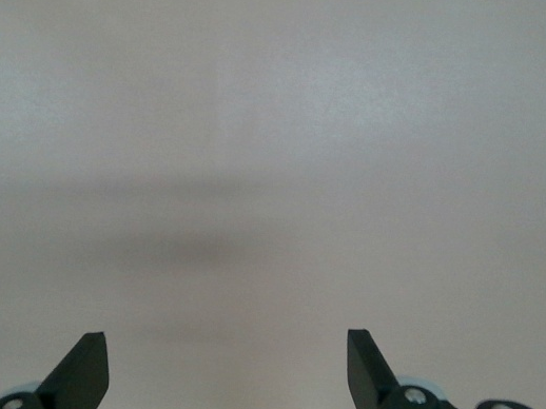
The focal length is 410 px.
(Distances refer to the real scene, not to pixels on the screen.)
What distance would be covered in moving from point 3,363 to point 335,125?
0.64 meters

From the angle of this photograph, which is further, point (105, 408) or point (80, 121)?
point (105, 408)

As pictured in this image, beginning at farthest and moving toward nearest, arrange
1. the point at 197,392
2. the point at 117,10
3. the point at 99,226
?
the point at 197,392 > the point at 99,226 > the point at 117,10

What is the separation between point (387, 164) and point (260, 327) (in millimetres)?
301

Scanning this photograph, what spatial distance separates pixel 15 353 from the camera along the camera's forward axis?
0.64 meters

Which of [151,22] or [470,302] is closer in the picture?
[151,22]

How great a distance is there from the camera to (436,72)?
549 mm

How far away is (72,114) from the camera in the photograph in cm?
56.7

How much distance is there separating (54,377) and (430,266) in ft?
1.84

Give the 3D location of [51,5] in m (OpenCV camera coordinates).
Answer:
(-0.310, -0.278, 0.541)

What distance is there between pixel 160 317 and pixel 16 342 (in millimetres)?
240

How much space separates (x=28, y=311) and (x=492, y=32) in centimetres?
78.2

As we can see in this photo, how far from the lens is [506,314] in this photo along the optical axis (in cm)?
60.8

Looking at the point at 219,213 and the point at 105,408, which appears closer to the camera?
the point at 219,213

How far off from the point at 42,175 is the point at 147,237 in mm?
180

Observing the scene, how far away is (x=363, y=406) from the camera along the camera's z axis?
12.9cm

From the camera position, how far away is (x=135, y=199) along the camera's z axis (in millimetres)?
588

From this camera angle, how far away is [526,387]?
2.055 ft

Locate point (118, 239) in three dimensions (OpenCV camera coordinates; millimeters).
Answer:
(-230, 52, 599)

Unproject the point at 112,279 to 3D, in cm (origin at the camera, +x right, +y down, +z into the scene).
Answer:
(-24.4, 11.4, 61.0)

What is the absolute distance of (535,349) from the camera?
2.020ft

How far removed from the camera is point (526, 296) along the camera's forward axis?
1.975 ft

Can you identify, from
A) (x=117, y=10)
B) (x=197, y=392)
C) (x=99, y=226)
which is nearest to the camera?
(x=117, y=10)
